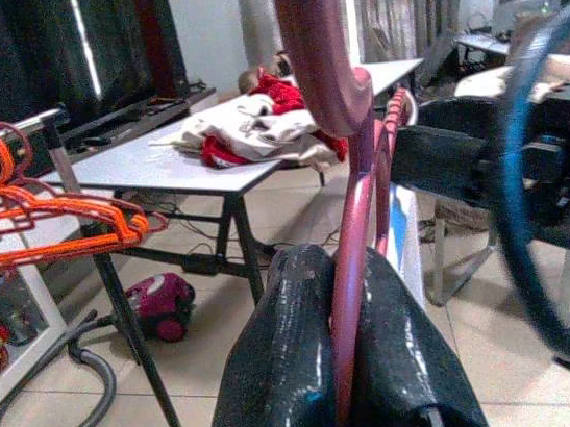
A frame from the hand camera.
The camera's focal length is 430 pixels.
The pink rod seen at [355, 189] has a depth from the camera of 81 mm.
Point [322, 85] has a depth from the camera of 62 mm.
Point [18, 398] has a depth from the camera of 1214 mm.
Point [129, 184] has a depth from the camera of 902 mm.
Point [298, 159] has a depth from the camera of 908 mm.
